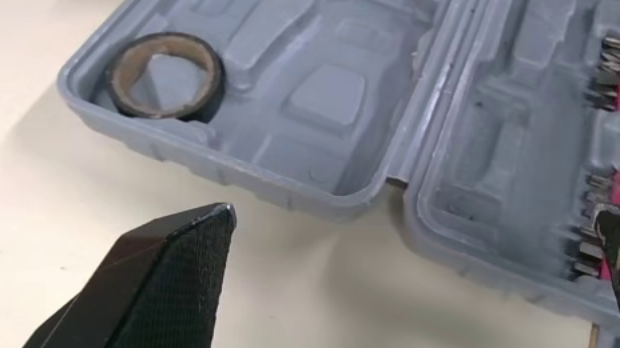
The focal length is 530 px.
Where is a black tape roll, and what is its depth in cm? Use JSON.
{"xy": [127, 67], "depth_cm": 20.1}
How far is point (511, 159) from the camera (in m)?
0.205
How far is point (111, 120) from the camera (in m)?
0.179
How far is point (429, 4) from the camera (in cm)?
23.6
